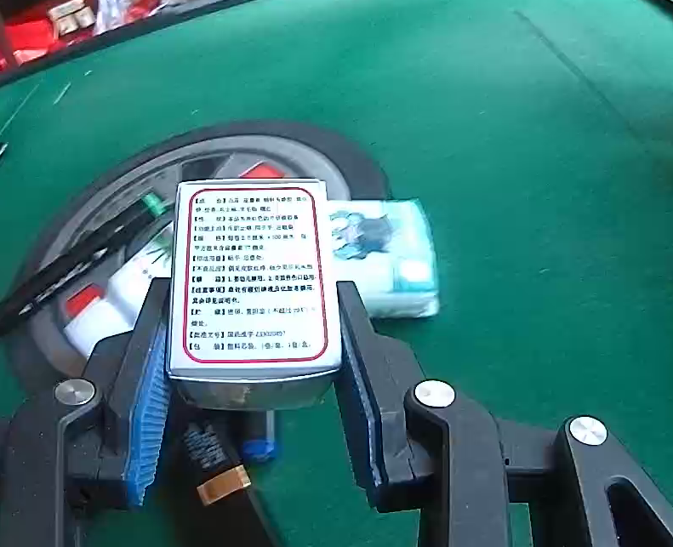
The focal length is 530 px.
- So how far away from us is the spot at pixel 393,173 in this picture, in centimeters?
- About 27.8 cm
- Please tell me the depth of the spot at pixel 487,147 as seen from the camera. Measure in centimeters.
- About 27.4 cm
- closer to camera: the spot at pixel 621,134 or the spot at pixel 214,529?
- The spot at pixel 214,529
